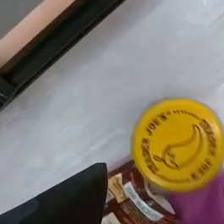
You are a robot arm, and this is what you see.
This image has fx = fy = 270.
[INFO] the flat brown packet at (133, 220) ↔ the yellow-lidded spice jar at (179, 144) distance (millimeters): 77
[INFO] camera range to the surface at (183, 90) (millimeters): 240
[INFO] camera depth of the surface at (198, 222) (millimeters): 210
